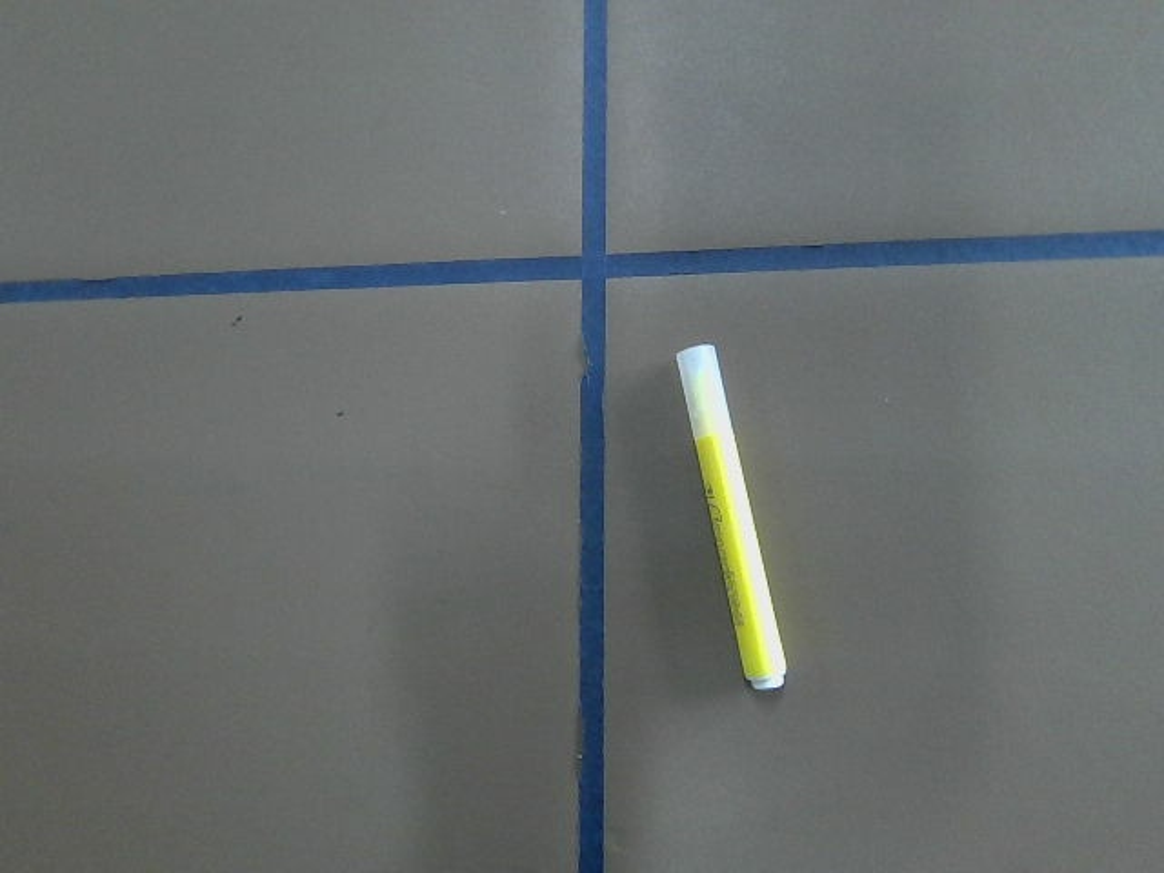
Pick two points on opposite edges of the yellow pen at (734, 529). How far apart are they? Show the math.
Physical size ≈ 13.3 cm
Opposite edges: (695, 348), (769, 689)
Apparent size = √((769 − 695)² + (689 − 348)²) = 349 px
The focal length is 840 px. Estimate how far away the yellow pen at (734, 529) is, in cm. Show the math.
Depth = focal length × physical size ÷ apparent size = 840 × 13.3 ÷ 349 = 32.0 cm
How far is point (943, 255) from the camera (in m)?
0.332
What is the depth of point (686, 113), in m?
0.352
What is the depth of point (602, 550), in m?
0.340
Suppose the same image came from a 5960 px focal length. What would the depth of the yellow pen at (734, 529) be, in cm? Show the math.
Depth = focal length × physical size ÷ apparent size = 5960 × 13.3 ÷ 349 = 227.1 cm
